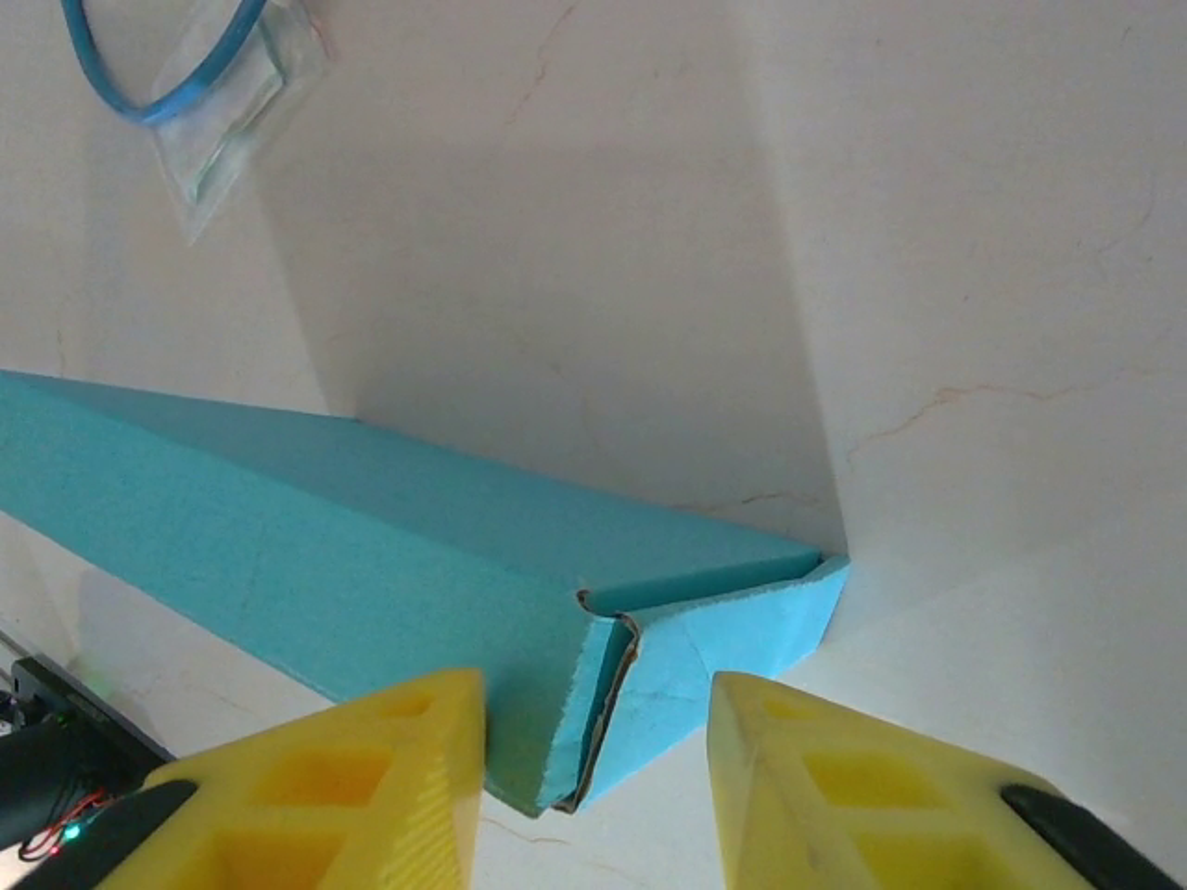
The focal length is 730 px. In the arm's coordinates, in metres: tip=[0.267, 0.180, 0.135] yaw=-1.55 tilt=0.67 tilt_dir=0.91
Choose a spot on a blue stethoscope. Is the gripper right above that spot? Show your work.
Blue stethoscope: at (225, 50)
Going straight down, the gripper lands at: (663, 662)
Gap right in the picture ~ -0.255 m
Gap up in the picture ~ 0.186 m
Picture right, in the arm's axes = (cos(yaw), sin(yaw)) = (cos(-1.55), sin(-1.55)) = (0.021, -1.000)
Picture up, in the arm's axes = (-sin(yaw), cos(yaw)) = (1.000, 0.021)
Move = gap right * picture right + gap up * picture up = -0.255 * (0.021, -1.000) + 0.186 * (1.000, 0.021) = (0.181, 0.259) m
Target = tip + move = (0.267, 0.180) + (0.181, 0.259) = (0.448, 0.439) m
Distance to move = sqrt(0.181**2 + 0.259**2) = 0.316 m
Lined up (within 0.02 m)? 0.316 >= 0.02, so no
